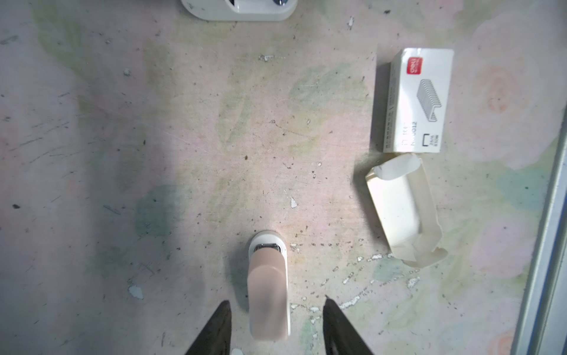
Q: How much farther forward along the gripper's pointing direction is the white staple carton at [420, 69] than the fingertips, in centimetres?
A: Approximately 7.0 centimetres
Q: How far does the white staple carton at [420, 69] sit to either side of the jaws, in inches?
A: 3.4 inches right
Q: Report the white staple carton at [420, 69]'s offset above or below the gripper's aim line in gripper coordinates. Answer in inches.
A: 3.7 inches up
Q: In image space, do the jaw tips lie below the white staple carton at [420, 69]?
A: Yes
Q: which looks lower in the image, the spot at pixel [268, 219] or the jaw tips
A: The jaw tips
